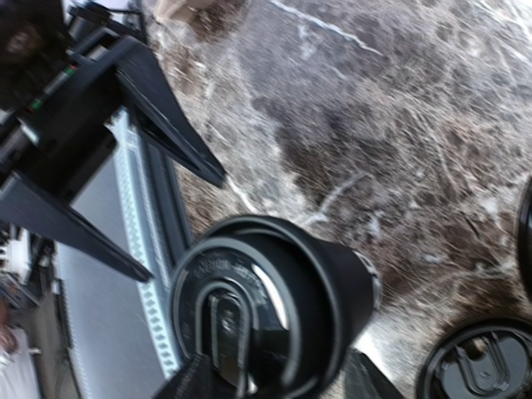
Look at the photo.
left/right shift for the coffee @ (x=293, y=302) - Right 0.5 centimeters
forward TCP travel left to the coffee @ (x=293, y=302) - 1.2 centimeters
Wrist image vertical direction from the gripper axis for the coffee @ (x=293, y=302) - Up
